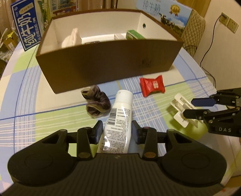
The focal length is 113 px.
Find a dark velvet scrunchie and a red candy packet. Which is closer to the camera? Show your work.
Dark velvet scrunchie: pixel (96, 102), depth ≈ 20.6 cm
Red candy packet: pixel (152, 88), depth ≈ 26.4 cm
Depths: 20.6 < 26.4
Answer: dark velvet scrunchie
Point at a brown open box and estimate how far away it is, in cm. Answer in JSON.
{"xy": [105, 66], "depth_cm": 22.9}
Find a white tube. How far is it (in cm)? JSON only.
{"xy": [119, 120], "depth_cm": 14.3}
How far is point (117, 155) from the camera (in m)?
0.061
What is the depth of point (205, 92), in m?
0.307
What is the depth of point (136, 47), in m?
0.210
